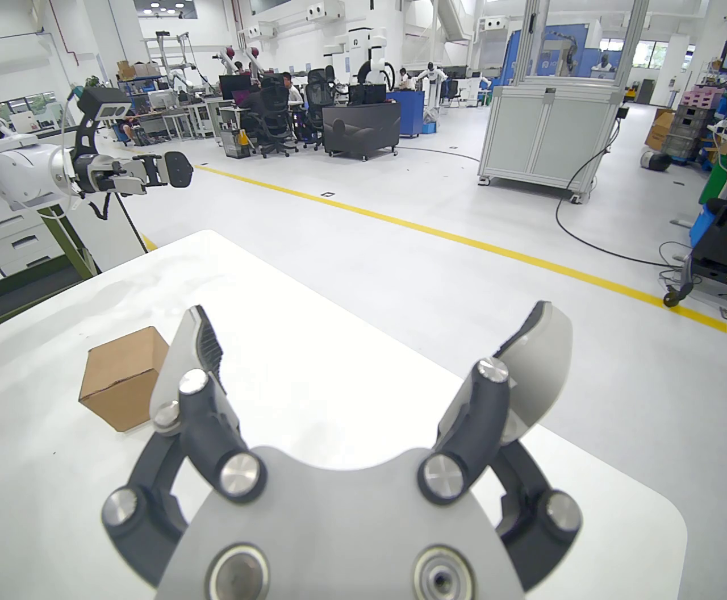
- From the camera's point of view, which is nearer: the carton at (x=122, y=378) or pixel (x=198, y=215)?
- the carton at (x=122, y=378)
